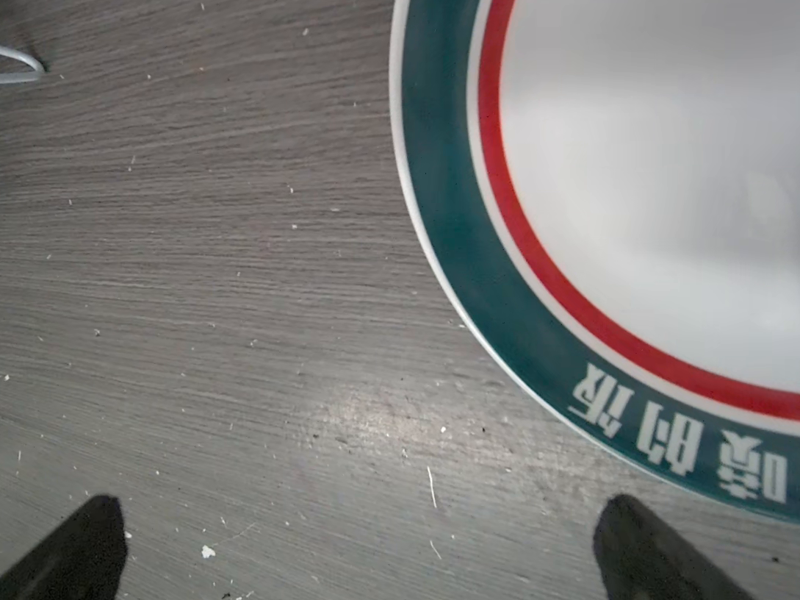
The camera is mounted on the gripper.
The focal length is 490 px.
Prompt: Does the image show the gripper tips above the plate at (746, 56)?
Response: no

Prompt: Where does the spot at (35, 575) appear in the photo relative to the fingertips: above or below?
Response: below

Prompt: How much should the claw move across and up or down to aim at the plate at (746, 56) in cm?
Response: right by 8.4, up by 7.2

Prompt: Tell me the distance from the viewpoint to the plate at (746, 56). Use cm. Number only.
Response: 11.2

